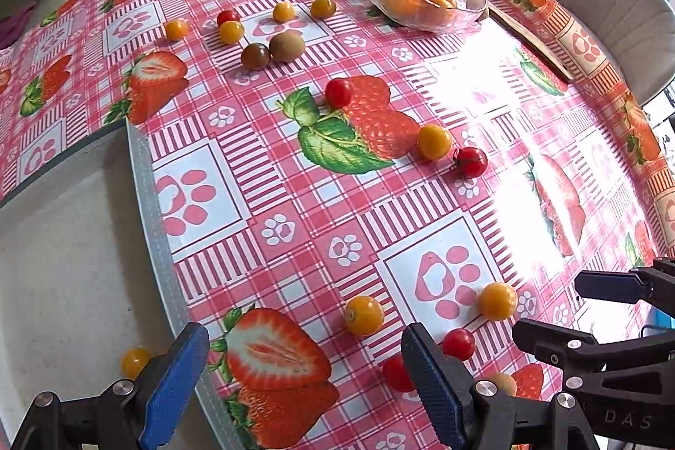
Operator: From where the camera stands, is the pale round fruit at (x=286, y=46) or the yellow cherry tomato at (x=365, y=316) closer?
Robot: the yellow cherry tomato
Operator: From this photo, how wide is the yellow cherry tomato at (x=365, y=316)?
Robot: 0.8 in
